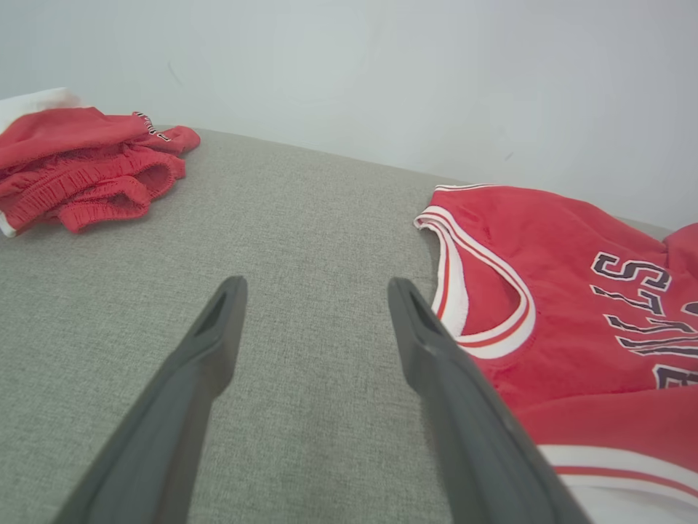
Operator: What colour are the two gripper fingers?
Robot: The gripper fingers are dark grey.
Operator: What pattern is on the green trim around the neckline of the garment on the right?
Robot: The trim around that neckline isn't green; it is white with a red stripe.
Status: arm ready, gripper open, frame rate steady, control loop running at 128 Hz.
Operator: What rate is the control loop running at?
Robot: The control loop is running at 128 Hz.
Operator: Please tell me the depth of the garment near [602, 327] as seen from the camera.
Robot: 25.1 centimetres
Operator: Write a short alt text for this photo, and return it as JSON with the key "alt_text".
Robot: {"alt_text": "Two gripper fingers over a fabric-like surface, with clothing lying at the left and right in front of a plain wall."}
Operator: What's the spatial distance between the spot at [446, 231] and the garment near [602, 327]?
Robot: 12.3 centimetres
